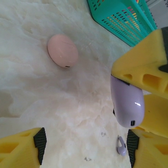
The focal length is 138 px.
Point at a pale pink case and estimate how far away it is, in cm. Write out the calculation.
Location: (62, 50)
Endpoints: (53, 35), (72, 66)
Span in the image = √((72 - 53)² + (66 - 35)²) = 36 px
True span ≈ 4.9 cm
Distance from the camera = focal length × true span / span in the image = 138 × 4.9 / 36 = 18.8 cm
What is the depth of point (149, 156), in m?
0.06
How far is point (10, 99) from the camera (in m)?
0.13
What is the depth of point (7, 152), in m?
0.07
